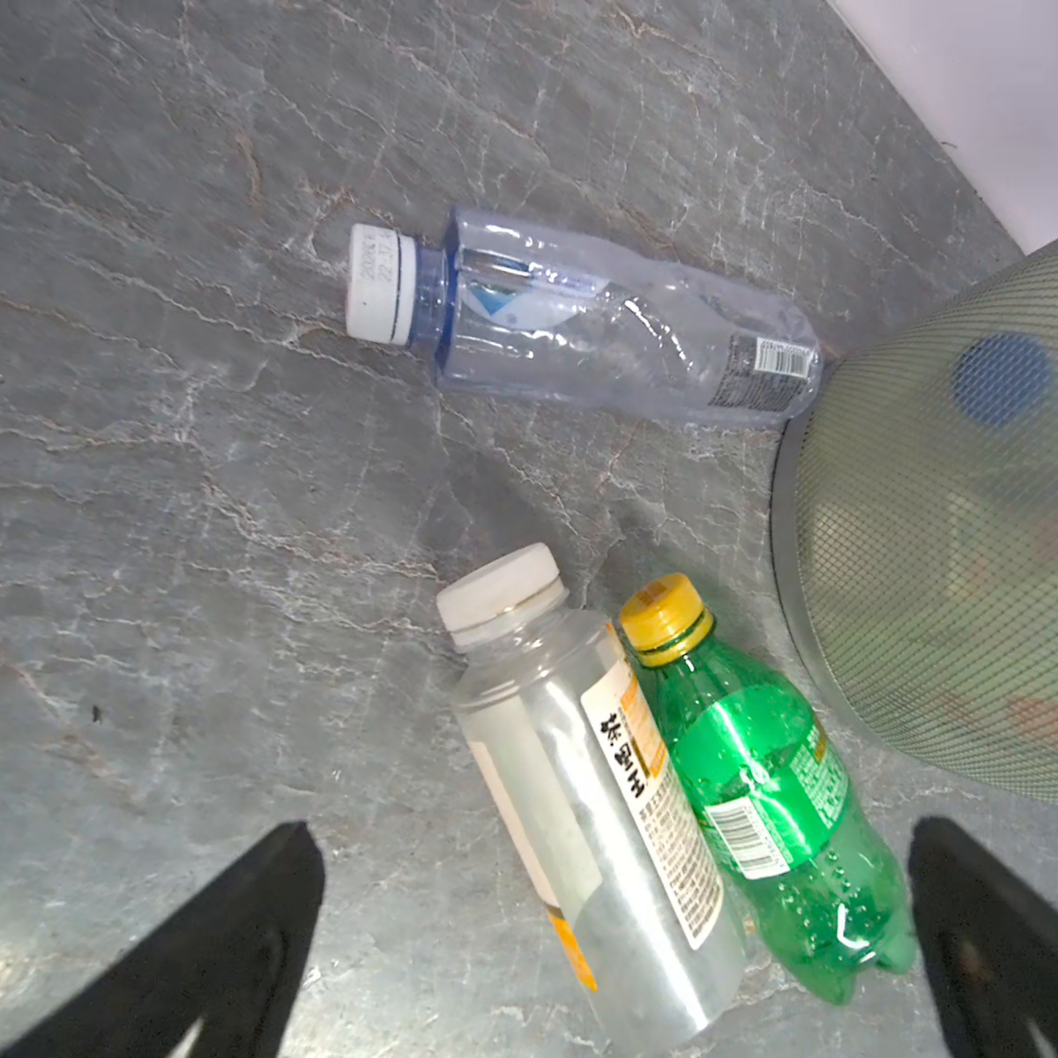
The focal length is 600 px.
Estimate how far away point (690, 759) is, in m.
0.209
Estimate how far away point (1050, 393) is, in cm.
19.2
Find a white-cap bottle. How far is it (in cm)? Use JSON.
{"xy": [552, 711], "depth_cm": 17.3}
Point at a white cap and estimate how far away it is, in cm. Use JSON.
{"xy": [382, 251], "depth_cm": 17.8}
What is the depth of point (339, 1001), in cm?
18.9
